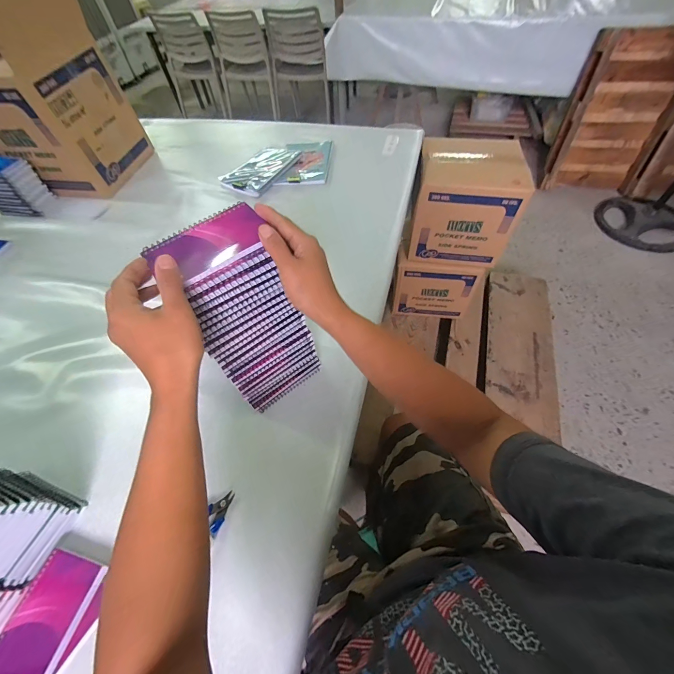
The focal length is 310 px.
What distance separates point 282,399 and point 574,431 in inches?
48.87

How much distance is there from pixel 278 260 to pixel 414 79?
7.369ft

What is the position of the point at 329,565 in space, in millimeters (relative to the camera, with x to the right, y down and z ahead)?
(-11, 358, 482)

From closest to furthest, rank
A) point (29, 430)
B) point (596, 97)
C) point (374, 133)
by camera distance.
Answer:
1. point (29, 430)
2. point (374, 133)
3. point (596, 97)

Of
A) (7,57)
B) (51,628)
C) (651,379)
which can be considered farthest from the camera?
(651,379)

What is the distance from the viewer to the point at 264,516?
43.4 cm

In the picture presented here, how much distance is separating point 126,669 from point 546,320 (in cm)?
147.6

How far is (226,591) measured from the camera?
1.210 ft

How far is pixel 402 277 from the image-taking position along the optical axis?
1.170 meters

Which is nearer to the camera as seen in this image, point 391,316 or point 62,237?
point 62,237

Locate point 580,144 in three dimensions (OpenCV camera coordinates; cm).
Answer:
(149.0, -117.9, 187.8)

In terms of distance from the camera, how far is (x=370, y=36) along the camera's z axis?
1.833 m

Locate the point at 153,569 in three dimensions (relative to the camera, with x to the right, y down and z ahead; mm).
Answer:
(-136, 171, 227)

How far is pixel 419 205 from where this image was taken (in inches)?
36.96

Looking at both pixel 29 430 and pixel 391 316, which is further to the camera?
pixel 391 316

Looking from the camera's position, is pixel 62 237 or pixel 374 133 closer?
pixel 62 237

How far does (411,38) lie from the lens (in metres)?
1.744

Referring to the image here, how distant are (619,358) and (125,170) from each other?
197.9cm

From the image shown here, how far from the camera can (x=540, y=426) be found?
3.453 ft

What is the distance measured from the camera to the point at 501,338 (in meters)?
1.247

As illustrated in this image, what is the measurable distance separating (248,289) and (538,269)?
1826 millimetres

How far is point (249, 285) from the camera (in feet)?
1.085

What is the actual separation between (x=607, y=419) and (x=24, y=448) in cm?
171.4
